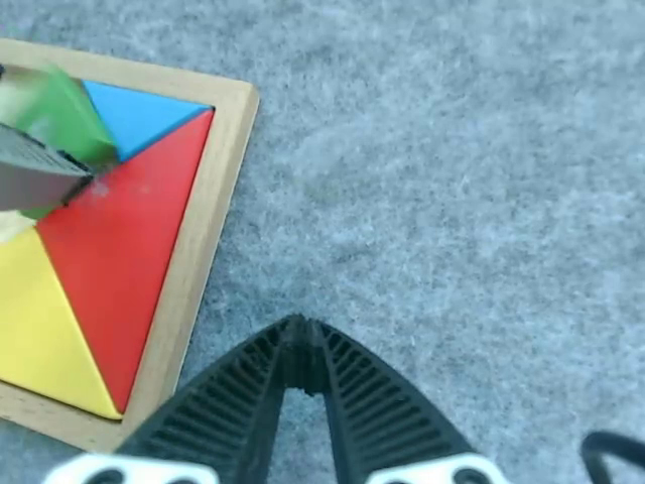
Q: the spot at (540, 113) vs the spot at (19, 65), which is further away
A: spot at (19, 65)
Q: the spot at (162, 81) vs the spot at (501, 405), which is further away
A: spot at (162, 81)
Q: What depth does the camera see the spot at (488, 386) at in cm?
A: 12.7
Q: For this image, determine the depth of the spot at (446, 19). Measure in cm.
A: 14.4
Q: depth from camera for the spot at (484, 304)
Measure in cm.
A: 13.0
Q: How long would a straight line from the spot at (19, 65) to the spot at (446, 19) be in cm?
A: 14.5
